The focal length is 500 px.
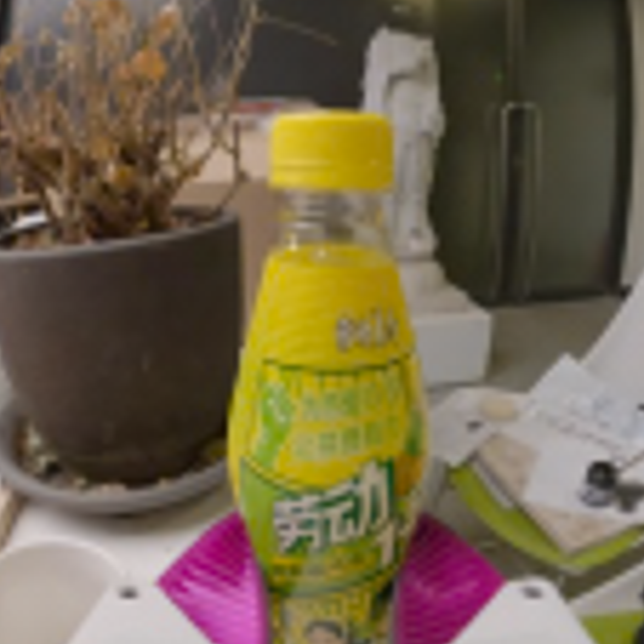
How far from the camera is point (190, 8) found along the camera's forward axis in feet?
6.739

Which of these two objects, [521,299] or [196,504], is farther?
[521,299]

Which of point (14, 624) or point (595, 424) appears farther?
point (595, 424)

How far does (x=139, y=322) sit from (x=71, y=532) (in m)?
0.175

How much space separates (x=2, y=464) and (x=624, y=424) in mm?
1044

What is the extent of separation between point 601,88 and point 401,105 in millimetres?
1999

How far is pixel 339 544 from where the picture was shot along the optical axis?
106mm

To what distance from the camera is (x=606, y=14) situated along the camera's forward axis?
2627mm

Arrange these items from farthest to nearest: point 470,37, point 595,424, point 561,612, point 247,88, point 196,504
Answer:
point 470,37, point 247,88, point 595,424, point 196,504, point 561,612

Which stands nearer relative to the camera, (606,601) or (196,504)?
(196,504)

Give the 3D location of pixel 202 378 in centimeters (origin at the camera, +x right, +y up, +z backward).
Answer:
(-9.0, -4.3, -36.6)

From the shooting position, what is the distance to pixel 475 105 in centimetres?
271.2

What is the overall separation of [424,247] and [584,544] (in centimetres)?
171.1

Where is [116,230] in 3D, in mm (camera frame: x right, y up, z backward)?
(-149, 66, -337)

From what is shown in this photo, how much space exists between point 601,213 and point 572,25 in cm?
138.0

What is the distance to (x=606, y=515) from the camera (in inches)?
25.64

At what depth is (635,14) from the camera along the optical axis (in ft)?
8.580

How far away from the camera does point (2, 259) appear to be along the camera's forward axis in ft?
0.923

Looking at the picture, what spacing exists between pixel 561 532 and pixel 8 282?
754mm

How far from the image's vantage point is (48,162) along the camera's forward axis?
32.8cm

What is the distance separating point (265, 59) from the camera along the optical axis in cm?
229.1

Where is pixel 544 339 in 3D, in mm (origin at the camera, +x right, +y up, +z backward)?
(1276, -99, -2671)

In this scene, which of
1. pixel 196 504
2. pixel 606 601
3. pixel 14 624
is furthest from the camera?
pixel 606 601
